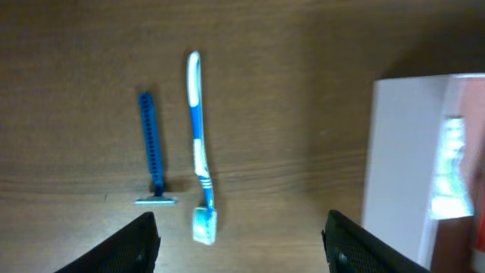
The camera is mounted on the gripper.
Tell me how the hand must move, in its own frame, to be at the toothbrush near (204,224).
Left 0.038 metres / down 0.117 metres / forward 0.115 metres
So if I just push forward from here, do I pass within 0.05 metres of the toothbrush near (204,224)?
Nope
